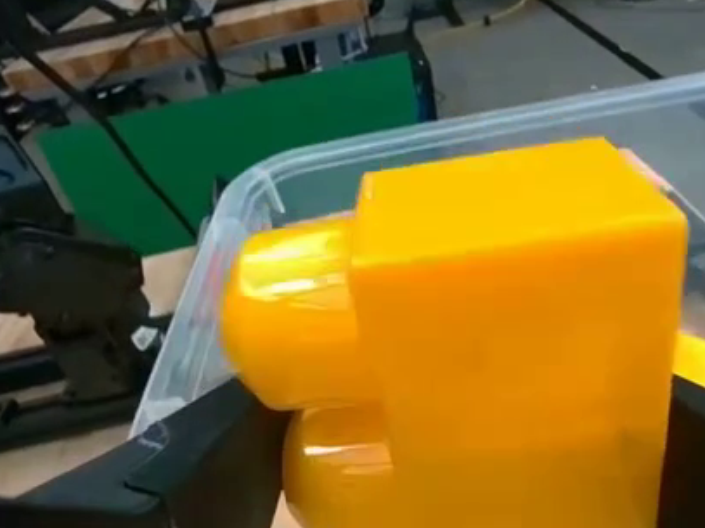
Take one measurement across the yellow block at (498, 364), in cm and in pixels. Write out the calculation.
Real size ~ 3.8 cm
Edge pixels: (377, 378), (673, 345)
Size in the image = sqrt((673 - 377)**2 + (378 - 345)**2) = 298 px
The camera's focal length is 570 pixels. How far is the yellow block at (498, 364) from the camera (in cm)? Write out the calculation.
Distance from the camera = focal length * real size / size in the image = 570 * 3.8 / 298 = 7.3 cm
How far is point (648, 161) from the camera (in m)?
0.266
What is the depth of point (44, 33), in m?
1.289
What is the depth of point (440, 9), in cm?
363.6
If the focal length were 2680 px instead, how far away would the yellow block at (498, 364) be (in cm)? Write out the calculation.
Distance from the camera = focal length * real size / size in the image = 2680 * 3.8 / 298 = 34.2 cm
